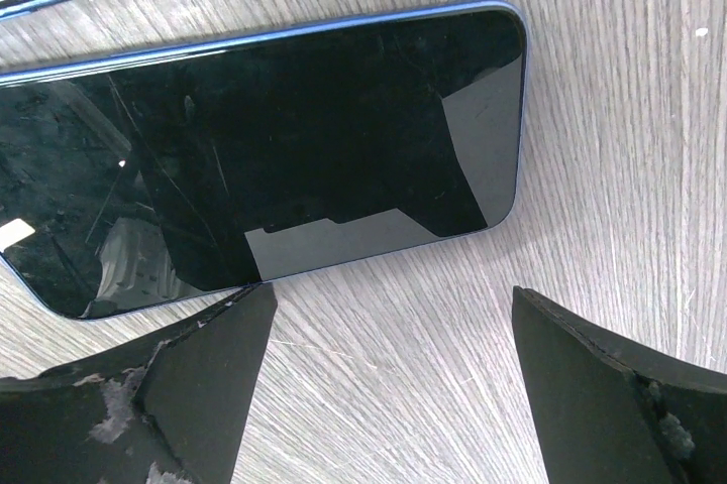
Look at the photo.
Relative to my fingertips, how far to the side is the phone at (189, 170)? Report lengths in m. Leave out the unit. Use signs: + is right.

-0.053

how far in front of the tool tip is the phone at (189, 170), along the approach
Report lengths in m. Leave out the unit.

0.006

